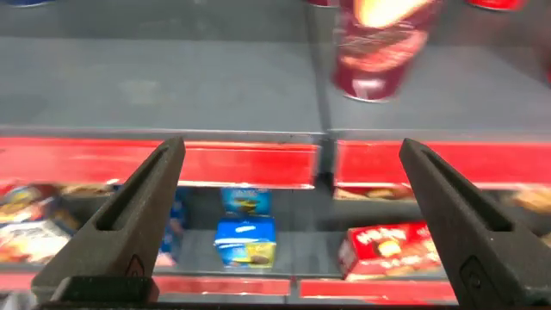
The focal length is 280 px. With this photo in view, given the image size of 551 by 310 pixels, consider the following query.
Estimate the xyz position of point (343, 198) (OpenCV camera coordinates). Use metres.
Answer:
(0.160, 0.099, 0.644)

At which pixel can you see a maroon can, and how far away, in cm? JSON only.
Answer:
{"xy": [379, 42], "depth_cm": 20.5}

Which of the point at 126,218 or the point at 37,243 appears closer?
the point at 126,218

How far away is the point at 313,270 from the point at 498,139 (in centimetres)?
42.8

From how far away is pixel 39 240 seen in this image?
1.646ft

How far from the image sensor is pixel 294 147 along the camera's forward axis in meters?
0.222

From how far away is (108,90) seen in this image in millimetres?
260

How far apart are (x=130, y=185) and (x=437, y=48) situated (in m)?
0.329

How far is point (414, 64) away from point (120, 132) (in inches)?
11.09

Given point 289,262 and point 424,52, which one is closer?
point 424,52

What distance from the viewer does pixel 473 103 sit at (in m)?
0.245

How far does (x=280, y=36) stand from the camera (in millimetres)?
315

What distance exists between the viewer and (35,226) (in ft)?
1.533

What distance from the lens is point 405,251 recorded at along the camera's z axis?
467 millimetres

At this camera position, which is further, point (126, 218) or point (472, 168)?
point (472, 168)

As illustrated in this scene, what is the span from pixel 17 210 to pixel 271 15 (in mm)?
526

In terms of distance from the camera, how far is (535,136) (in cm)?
22.2

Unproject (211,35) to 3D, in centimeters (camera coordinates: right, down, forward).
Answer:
(-7.1, -13.6, 31.8)
